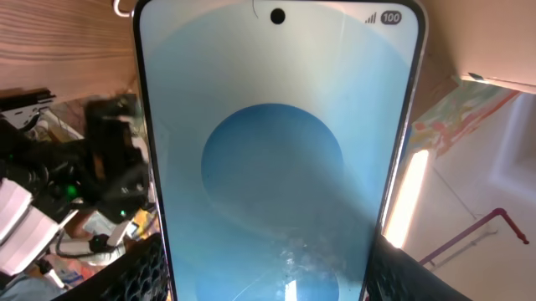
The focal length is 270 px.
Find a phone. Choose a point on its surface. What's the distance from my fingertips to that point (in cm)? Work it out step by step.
Where the fingertips would meet: pixel (265, 247), depth ≈ 9.5 cm
Phone: pixel (278, 78), depth ≈ 6.9 cm
Forward = object depth - fingertip depth = 6.9 - 9.5 = -2.6 cm
Right of the fingertips ≈ 0.4 cm
Down from the fingertips ≈ -5.2 cm
Total distance = √(forward² + right² + down²) = √((-2.6)² + 0.4² + (-5.2)²) = 5.8 cm
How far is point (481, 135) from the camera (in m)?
2.282
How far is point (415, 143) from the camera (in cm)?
252.8
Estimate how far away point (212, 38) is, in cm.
6.6
